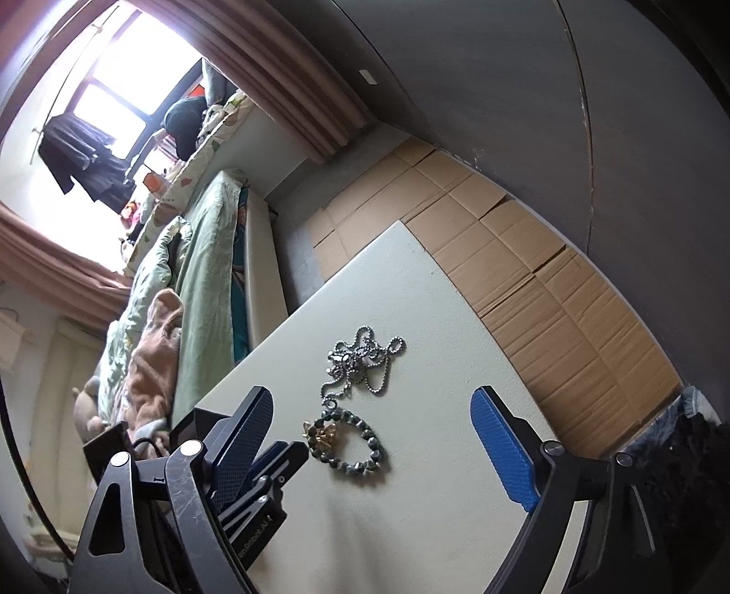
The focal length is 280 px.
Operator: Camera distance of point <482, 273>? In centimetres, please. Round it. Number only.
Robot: 68
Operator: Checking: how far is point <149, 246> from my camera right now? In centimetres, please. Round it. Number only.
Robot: 141
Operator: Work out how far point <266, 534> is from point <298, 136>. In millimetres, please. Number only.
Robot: 1558
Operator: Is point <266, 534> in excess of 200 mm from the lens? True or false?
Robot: False.
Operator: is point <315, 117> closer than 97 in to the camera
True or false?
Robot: True.
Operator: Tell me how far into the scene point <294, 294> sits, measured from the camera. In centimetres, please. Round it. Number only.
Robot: 112
